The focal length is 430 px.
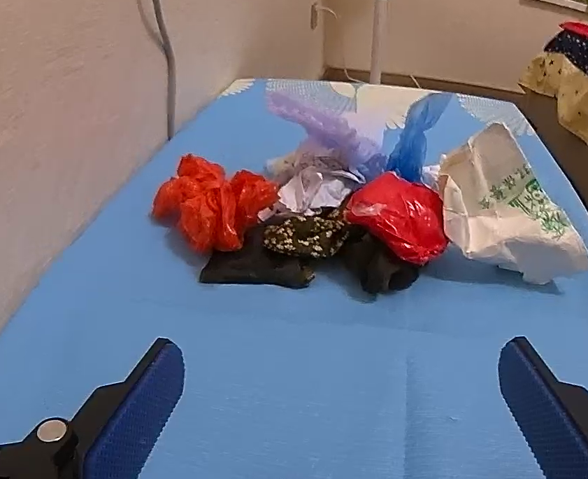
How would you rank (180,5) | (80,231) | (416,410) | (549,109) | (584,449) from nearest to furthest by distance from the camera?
(584,449) < (416,410) < (80,231) < (180,5) < (549,109)

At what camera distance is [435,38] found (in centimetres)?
143.5

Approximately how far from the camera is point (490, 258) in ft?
0.959

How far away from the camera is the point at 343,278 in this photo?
31.0 centimetres

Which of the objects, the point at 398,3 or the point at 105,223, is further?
the point at 398,3

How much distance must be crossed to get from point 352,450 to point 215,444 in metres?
0.072

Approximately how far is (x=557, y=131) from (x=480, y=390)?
3.201ft

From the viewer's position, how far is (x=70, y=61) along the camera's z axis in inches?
11.45

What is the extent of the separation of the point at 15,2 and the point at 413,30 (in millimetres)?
1509

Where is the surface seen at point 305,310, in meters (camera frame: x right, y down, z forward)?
(0.007, 0.047, 0.286)

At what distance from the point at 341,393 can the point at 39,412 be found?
182mm

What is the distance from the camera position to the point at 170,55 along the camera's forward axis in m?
0.442

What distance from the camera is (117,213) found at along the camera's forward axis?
362mm

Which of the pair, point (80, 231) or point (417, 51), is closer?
point (80, 231)

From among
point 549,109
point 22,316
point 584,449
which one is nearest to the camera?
point 584,449

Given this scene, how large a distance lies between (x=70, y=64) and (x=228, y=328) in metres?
0.239

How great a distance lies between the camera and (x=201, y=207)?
0.317 meters

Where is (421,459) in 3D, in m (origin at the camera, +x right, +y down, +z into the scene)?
(0.063, 0.115, 0.196)

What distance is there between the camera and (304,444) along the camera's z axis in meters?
0.208

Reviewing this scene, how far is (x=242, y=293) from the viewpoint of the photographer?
29.9cm

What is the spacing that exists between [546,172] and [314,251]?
11.73 inches

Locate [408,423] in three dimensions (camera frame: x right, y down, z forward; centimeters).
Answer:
(6.0, 10.1, 21.5)

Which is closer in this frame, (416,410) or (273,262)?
(416,410)
